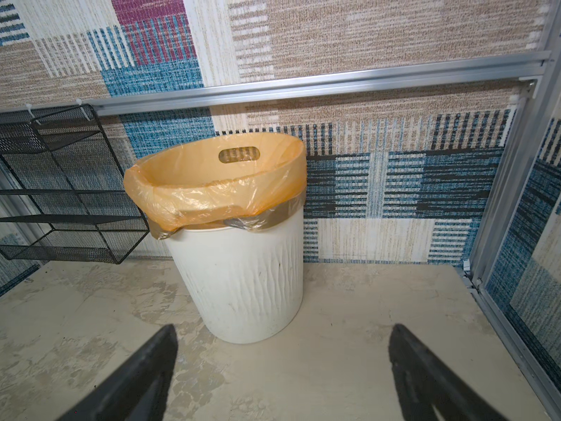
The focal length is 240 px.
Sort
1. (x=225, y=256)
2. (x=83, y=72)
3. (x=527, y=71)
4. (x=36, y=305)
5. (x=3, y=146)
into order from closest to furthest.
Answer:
(x=225, y=256), (x=527, y=71), (x=3, y=146), (x=83, y=72), (x=36, y=305)

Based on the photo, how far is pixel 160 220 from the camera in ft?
0.93

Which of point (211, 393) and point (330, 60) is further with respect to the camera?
point (330, 60)

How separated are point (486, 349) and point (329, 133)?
43.3 centimetres

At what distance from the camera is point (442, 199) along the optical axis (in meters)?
0.49

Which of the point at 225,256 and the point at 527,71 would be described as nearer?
the point at 225,256

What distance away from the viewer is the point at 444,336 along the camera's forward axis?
1.324 ft

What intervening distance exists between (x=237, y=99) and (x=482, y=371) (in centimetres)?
56.6

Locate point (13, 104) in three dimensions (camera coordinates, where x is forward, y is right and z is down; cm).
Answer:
(54.7, -60.9, -22.7)

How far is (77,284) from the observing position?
2.038 ft

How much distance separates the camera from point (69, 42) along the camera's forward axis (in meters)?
0.46

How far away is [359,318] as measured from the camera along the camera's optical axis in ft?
1.47

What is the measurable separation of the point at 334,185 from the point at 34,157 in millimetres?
733

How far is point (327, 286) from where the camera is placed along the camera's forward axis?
52.2cm

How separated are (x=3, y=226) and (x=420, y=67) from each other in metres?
1.07

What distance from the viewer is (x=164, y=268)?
63.5cm

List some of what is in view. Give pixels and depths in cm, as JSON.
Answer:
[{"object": "orange-yellow bag", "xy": [232, 199], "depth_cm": 27.0}]

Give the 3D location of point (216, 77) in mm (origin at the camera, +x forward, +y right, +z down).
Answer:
(450, -122, -238)
